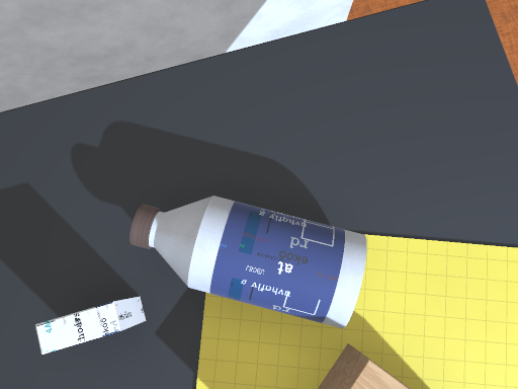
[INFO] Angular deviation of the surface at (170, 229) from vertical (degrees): 56
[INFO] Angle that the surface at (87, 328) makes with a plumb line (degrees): 90
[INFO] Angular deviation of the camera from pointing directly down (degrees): 9
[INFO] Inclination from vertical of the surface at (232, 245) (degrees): 88
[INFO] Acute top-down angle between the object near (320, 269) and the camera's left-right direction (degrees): 15
